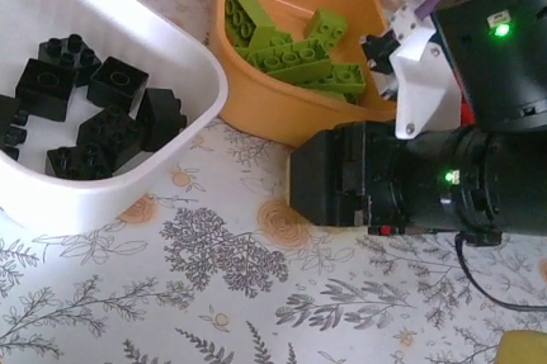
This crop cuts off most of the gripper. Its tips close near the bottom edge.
From the fingertips, the distance to the white tray near (203,85) comes to 25.9 centimeters.
